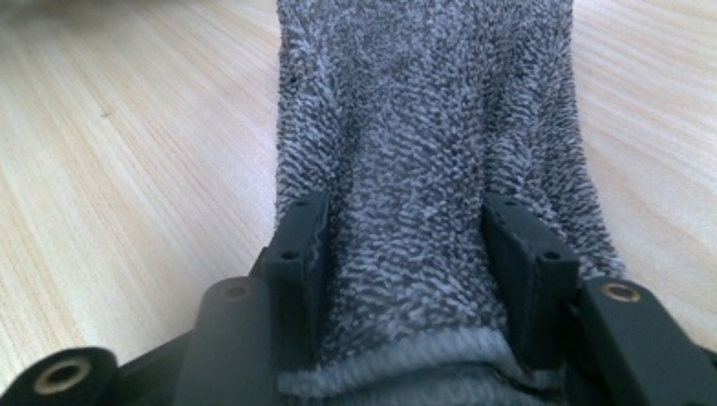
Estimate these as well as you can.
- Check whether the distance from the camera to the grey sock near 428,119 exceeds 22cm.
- No.
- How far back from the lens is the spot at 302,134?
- 10.6cm.
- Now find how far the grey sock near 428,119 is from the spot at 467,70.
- 2.2cm.
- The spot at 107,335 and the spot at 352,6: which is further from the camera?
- The spot at 352,6.
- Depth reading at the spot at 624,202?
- 11.7cm.
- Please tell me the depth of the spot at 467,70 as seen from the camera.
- 10.9cm.
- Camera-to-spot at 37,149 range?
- 15.7cm.
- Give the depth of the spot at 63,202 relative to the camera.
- 14.2cm.
